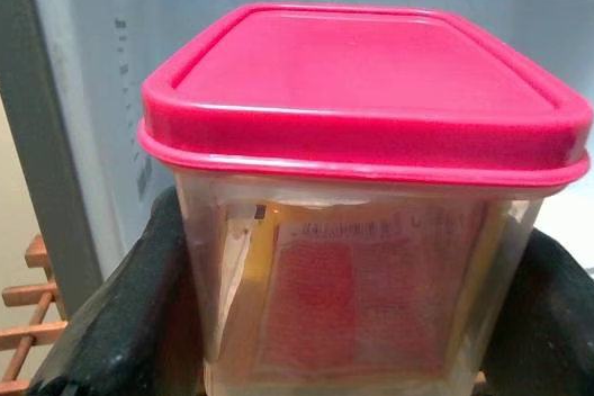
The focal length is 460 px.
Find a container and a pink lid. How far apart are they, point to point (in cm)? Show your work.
Container: pixel (365, 158), depth ≈ 5.8 cm
Pink lid: pixel (380, 93), depth ≈ 6.3 cm
Difference in the image plane ≈ 1.0 cm
Depth difference = 6.3 − 5.8 = 0.5 cm
Straight-line distance = √(difference in the image plane² + depth difference²) = √(1.0² + 0.5²) = 1.1 cm
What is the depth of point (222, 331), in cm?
8.2
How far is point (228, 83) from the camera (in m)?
0.066
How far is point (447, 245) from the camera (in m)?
0.069
